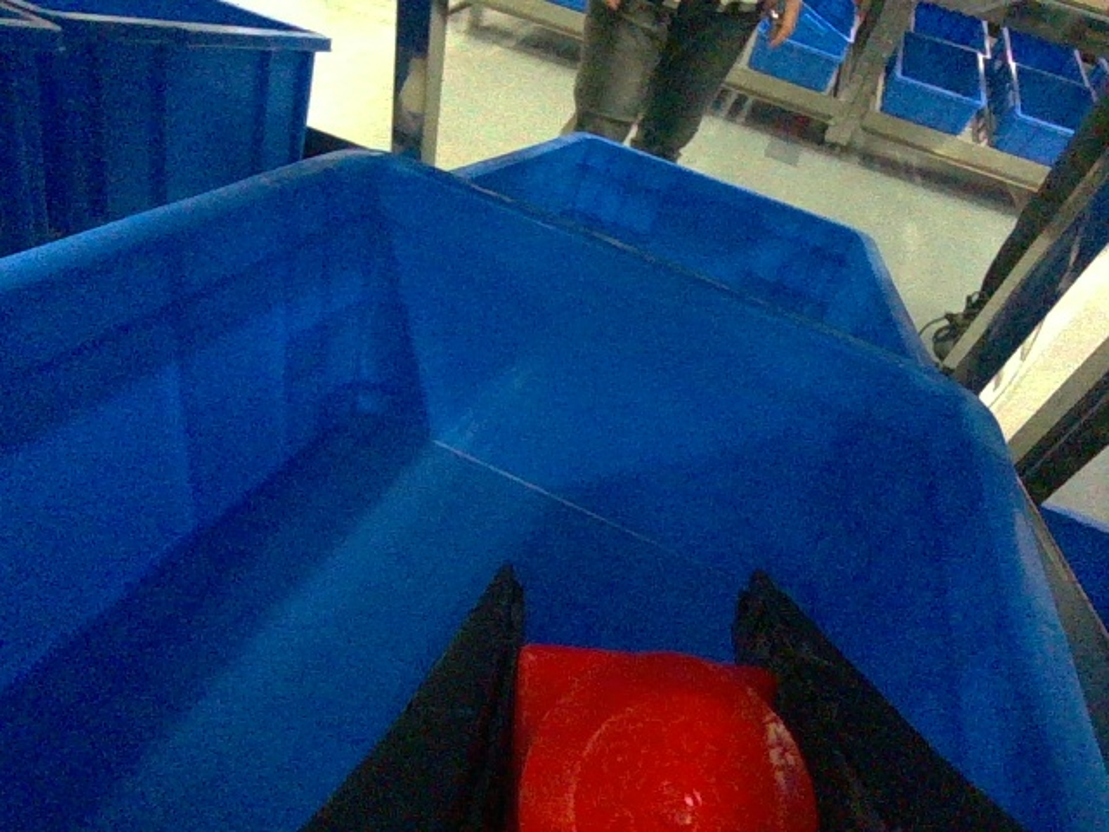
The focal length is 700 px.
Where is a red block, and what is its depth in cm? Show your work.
Pixel: (650, 747)
Opposite edges: (515, 738), (792, 738)
Span in pixels = 792 − 515 = 277 px
True span ≈ 2.7 cm
Distance from the camera = focal length × true span / span in pixels = 700 × 2.7 / 277 = 6.8 cm
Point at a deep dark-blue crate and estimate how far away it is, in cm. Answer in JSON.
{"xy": [260, 434], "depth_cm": 35.3}
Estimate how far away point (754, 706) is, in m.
0.070
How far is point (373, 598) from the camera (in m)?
0.343
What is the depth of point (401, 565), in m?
0.363
